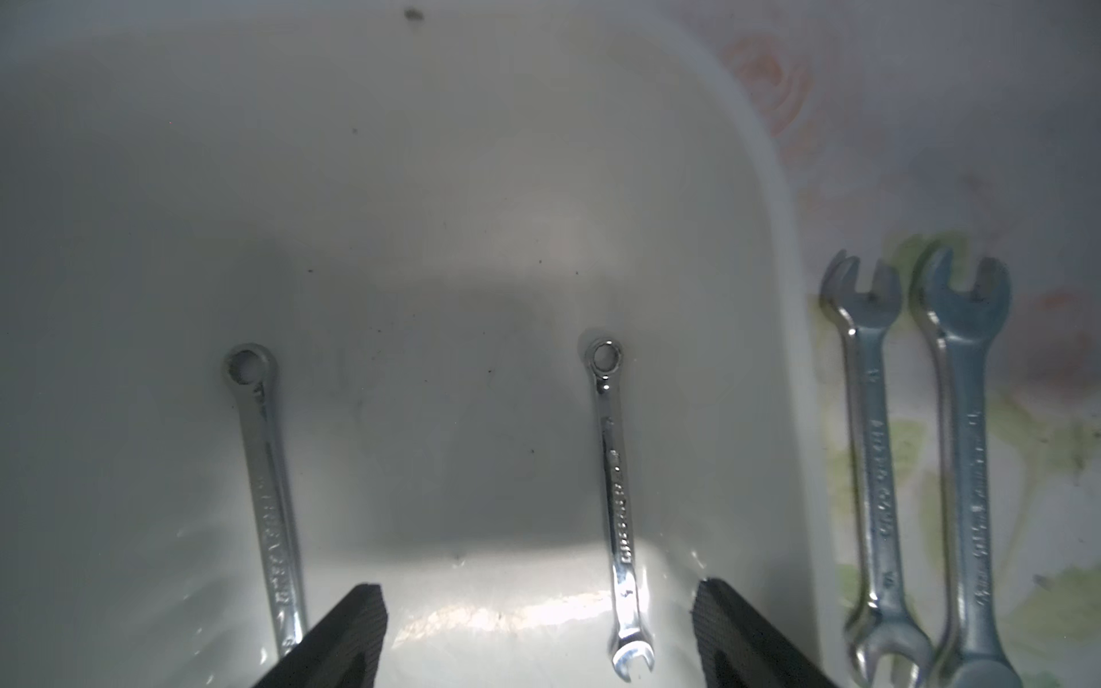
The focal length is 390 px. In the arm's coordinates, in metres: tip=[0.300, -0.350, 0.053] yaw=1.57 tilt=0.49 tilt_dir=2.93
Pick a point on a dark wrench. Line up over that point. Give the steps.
Dark wrench: at (881, 632)
Going straight down, the gripper lands at: (526, 528)
Offset right in the image: about 0.131 m
Offset up in the image: about -0.041 m
Image right, in the arm's axes = (cos(yaw), sin(yaw)) = (cos(1.57), sin(1.57)) = (0.001, 1.000)
Image up, in the arm's axes = (-sin(yaw), cos(yaw)) = (-1.000, 0.001)
Move = offset right * image right + offset up * image up = 0.131 * (0.001, 1.000) + (-0.041) * (-1.000, 0.001) = (0.041, 0.131) m
New position = tip + move = (0.300, -0.350) + (0.041, 0.131) = (0.341, -0.219) m
Distance to move = sqrt(0.041^2 + 0.131^2) = 0.137 m
Lined up before the move (within 0.02 m)? 0.137 >= 0.02, so no
